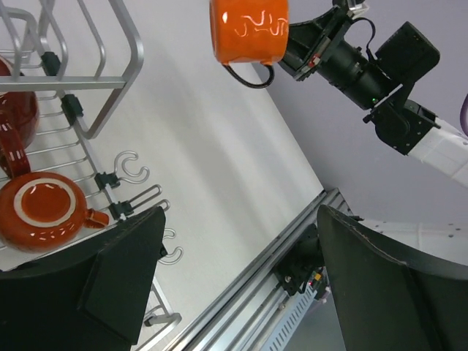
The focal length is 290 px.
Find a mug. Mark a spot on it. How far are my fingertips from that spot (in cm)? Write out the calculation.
Where the fingertips would meet: at (239, 212), depth ≈ 14.9 cm
Mug: at (249, 28), depth ≈ 32.3 cm
Forward = object depth - fingertip depth = 32.3 - 14.9 = 17.4 cm
Right of the fingertips ≈ 1.3 cm
Down from the fingertips ≈ -18.7 cm
Total distance = √(forward² + right² + down²) = √(17.4² + 1.3² + (-18.7)²) = 25.6 cm
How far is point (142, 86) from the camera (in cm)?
53.5
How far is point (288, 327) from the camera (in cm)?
54.2
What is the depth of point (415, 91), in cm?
66.7
